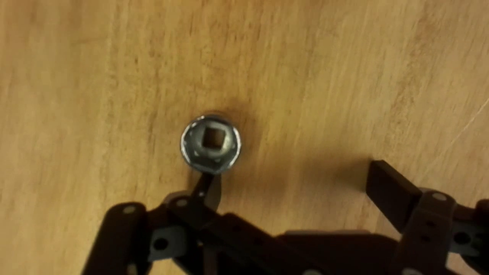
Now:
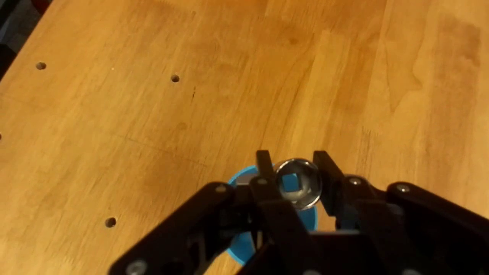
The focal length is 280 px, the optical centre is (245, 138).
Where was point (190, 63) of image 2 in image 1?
out of view
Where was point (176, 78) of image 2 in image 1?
out of view
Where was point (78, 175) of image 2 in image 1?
out of view
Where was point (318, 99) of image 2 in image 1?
out of view
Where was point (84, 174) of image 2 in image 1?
out of view
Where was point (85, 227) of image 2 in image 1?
out of view
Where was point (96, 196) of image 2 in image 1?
out of view
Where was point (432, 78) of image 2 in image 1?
out of view
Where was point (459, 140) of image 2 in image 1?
out of view
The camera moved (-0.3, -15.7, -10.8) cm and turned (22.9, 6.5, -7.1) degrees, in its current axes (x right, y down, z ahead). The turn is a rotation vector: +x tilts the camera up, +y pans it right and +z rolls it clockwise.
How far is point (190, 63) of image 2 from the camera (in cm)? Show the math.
Same point in image 1: out of view, so can't triangulate
Depth by eye ≈ 30.6 cm
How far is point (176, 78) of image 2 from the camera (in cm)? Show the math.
Same point in image 1: out of view, so can't triangulate
Depth by eye ≈ 30.0 cm
